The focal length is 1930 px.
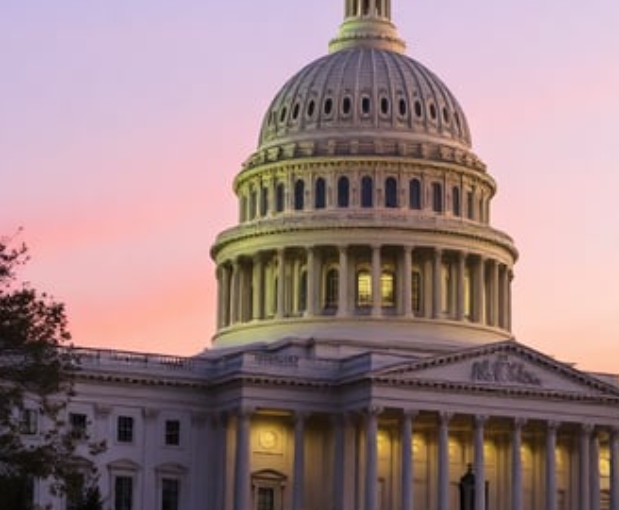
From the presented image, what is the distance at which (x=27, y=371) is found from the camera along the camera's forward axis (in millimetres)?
58978

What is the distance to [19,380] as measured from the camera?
59.0 metres

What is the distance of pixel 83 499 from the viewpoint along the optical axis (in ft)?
231

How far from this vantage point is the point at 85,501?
66.6 m
